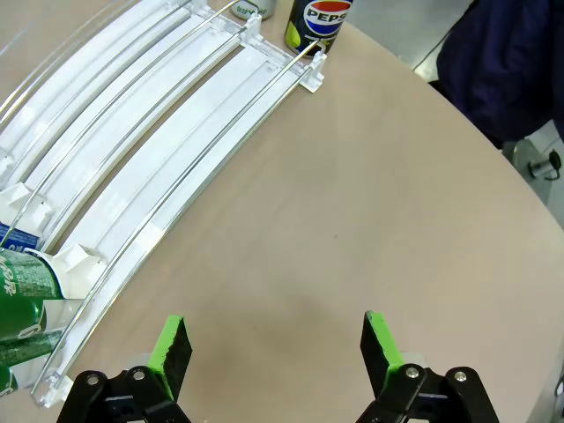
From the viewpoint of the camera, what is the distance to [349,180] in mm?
279

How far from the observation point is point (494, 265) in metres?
0.29

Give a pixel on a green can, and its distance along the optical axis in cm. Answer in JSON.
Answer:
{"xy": [22, 305], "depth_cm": 11.3}

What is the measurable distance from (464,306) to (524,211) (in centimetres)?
16.1

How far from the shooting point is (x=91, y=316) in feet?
0.69

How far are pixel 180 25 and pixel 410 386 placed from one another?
35.2 centimetres

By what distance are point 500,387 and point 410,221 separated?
0.23 metres

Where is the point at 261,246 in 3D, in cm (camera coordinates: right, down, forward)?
(-1.7, 2.3, 25.3)

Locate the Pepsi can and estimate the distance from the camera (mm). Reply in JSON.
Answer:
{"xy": [321, 18], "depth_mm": 248}

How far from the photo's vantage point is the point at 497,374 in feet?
0.89

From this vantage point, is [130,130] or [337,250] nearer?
[130,130]

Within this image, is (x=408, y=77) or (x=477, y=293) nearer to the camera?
(x=477, y=293)

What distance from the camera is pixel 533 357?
0.931 ft

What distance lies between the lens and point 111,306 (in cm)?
22.2

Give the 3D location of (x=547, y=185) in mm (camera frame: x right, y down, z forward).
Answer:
(1123, -137, 1011)

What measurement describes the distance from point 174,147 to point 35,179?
13.5 centimetres

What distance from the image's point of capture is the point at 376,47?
0.32 m

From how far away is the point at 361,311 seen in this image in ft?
0.84
